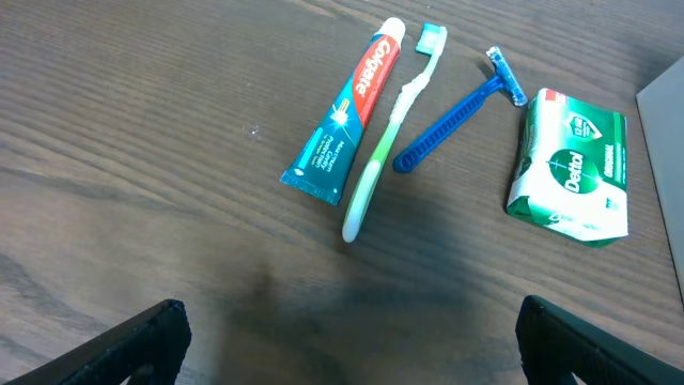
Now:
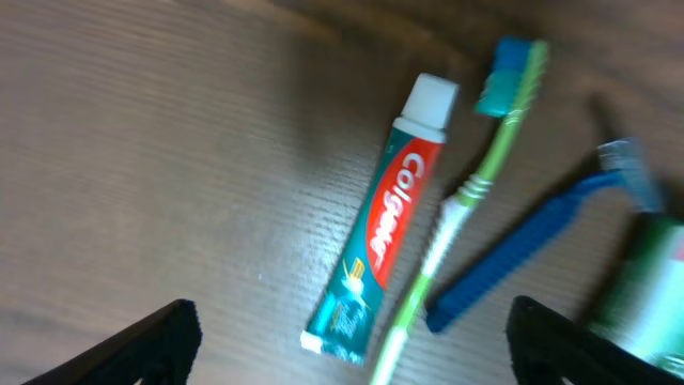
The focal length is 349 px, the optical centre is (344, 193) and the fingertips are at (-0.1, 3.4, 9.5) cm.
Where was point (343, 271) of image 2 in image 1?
[332, 109]
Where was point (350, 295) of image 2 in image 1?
[335, 125]
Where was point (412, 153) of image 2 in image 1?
[384, 41]
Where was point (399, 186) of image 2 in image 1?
[376, 56]
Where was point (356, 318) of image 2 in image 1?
[337, 150]
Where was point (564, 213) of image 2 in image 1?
[479, 97]
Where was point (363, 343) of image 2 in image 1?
[341, 179]
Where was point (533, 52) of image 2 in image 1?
[442, 28]
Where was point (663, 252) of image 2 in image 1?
[537, 99]
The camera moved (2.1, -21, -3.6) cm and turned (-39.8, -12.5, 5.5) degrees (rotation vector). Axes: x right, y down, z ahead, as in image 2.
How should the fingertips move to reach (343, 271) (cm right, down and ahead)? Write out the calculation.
Same point in image 1: (332, 109)
Lens distortion: small
Corrected for the turn = (332, 109) rotated by (39.8, 12.5, -5.5) degrees = (399, -285)
Shift in y = -285 − 271 = -556 px
Pixels from centre = -285 − 193 = -478 px
Depth = (focal length × move down − pixels from centre × move ahead) ÷ shift = (349 × (-21) − (-478) × (-3.6)) ÷ (-556) = (-7329 − 1720.8) ÷ (-556) = -9049.8 ÷ (-556) = 16.3 cm
Right of the camera = (x − centre x) × depth ÷ focal length = (343 − 344) × 16.3 ÷ 349 = 0.0 cm
Down from the camera = (y − centre y) × depth ÷ focal length = (271 − 193) × 16.3 ÷ 349 = 3.6 cm
Offset = (right, down, depth) − fingertips = (0.0, 3.6, 16.3) − (-0.1, 3.4, 9.5) = (0.1, 0.2, 6.8) cm
Between the fingers? no
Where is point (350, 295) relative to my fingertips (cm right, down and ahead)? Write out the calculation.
Same point in image 1: (335, 125)
Lens distortion: small
Corrected for the turn = (335, 125) rotated by (39.8, 12.5, -5.5) degrees = (405, -245)
Shift in y = -245 − 295 = -540 px
Pixels from centre = -245 − 193 = -438 px
Depth = (focal length × move down − pixels from centre × move ahead) ÷ shift = (349 × (-21) − (-438) × (-3.6)) ÷ (-540) = (-7329 − 1576.8) ÷ (-540) = -8905.8 ÷ (-540) = 16.5 cm
Right of the camera = (x − centre x) × depth ÷ focal length = (350 − 344) × 16.5 ÷ 349 = 0.3 cm
Down from the camera = (y − centre y) × depth ÷ focal length = (295 − 193) × 16.5 ÷ 349 = 4.8 cm
Offset = (right, down, depth) − fingertips = (0.3, 4.8, 16.5) − (-0.1, 3.4, 9.5) = (0.4, 1.4, 7.0) cm
Between the fingers? no
